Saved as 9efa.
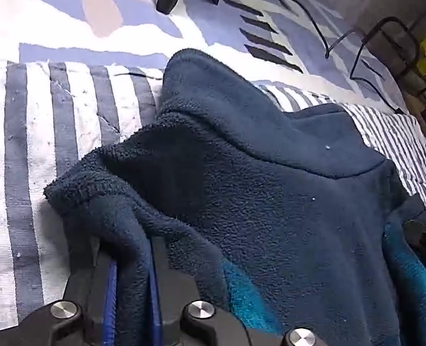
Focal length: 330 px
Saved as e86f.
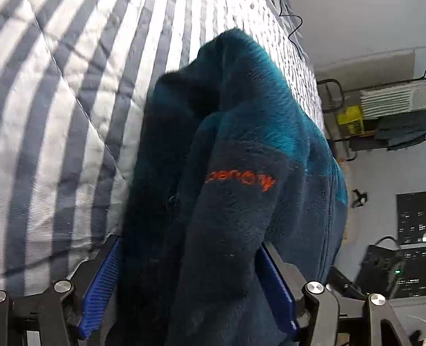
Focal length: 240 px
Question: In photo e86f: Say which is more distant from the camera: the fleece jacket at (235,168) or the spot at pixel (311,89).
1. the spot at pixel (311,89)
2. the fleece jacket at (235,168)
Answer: 1

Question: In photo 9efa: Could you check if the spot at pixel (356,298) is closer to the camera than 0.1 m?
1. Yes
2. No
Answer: 2

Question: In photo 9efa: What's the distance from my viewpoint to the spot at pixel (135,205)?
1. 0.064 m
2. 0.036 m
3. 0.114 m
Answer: 3

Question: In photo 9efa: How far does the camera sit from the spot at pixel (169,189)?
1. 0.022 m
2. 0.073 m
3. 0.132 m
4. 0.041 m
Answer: 3

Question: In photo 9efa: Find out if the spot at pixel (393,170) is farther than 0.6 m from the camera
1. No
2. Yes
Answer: 1

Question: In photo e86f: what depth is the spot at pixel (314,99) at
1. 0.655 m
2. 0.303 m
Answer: 1

